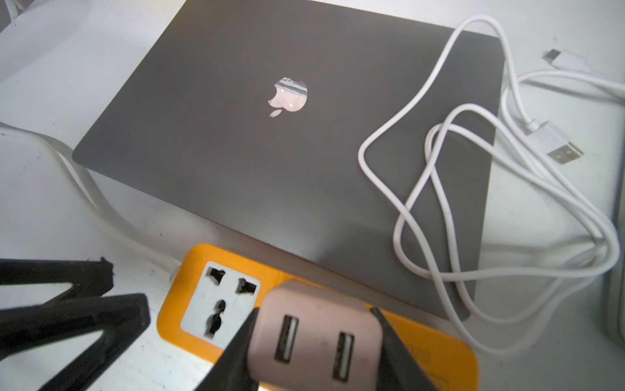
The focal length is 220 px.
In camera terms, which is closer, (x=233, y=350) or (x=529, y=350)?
(x=233, y=350)

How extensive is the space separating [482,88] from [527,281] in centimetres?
13.0

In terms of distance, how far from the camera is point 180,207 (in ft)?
0.514

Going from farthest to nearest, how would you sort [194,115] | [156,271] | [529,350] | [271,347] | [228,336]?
[194,115], [156,271], [529,350], [228,336], [271,347]

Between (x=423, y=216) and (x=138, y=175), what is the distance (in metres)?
0.207

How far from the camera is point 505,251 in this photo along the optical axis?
0.457ft

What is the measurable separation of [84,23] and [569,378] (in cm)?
49.5

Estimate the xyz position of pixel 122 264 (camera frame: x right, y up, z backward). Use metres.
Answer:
(-0.136, -0.047, -0.156)

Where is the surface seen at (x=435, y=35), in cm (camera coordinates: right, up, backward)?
(10.6, 12.7, -18.8)

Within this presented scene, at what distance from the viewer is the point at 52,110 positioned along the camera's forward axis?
0.208 meters

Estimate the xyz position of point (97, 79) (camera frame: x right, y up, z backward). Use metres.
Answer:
(-0.212, 0.106, -0.216)

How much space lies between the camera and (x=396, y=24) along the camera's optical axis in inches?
7.68

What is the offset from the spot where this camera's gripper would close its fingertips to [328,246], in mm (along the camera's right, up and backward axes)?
(10, 19, -45)

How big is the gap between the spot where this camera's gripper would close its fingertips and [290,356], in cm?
2.9

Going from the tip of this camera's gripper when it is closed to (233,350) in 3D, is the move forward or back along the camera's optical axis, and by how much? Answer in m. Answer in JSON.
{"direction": "back", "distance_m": 0.025}

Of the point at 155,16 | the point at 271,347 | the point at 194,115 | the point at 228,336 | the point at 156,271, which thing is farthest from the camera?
the point at 155,16

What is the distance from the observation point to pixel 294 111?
0.172 metres

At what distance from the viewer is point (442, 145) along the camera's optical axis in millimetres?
155

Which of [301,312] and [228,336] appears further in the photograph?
[228,336]

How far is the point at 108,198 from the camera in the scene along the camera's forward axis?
0.173 m

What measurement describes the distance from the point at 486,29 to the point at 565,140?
4.51 inches

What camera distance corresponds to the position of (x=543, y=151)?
6.19 inches

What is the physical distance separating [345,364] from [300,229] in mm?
84

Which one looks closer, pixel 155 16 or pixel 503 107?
pixel 503 107

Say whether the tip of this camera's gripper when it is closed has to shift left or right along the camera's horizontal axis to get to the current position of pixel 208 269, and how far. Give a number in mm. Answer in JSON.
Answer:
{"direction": "left", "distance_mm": 54}

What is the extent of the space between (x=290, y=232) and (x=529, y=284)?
0.149 meters

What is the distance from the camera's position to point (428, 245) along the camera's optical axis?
5.33 inches
